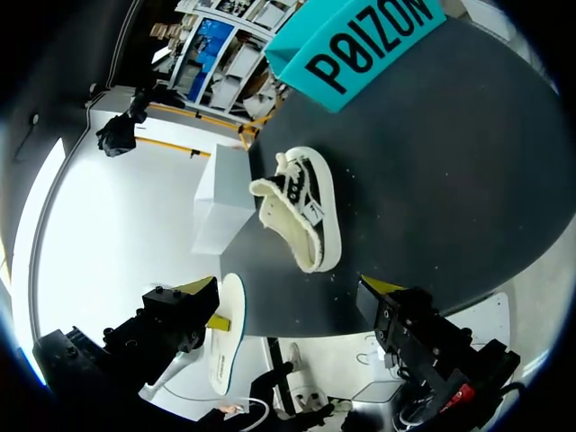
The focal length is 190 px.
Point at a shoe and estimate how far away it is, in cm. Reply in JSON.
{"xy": [301, 202], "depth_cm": 30.7}
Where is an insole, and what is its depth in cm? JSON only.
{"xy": [225, 337], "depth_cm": 25.8}
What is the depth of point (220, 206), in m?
0.54
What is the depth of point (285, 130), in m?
0.53
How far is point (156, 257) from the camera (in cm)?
129.4
